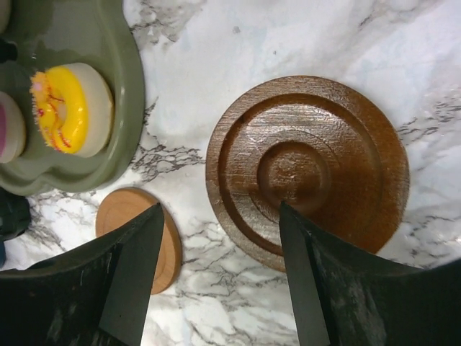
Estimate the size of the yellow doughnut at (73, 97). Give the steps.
Actual size ≈ 6.3 cm
Edge pixels: (68, 65), (78, 155)
Size in pixels = √((78 − 68)² + (155 − 65)²) = 91 px
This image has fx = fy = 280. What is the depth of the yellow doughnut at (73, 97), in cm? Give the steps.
Distance from the camera = focal length × actual size ÷ size in pixels = 280 × 6.3 ÷ 91 = 19.4 cm
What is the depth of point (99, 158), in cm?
22.5
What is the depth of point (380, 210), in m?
0.136
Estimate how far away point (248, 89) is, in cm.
16.6
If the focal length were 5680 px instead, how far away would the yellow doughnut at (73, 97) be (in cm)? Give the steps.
Distance from the camera = focal length × actual size ÷ size in pixels = 5680 × 6.3 ÷ 91 = 393.2 cm
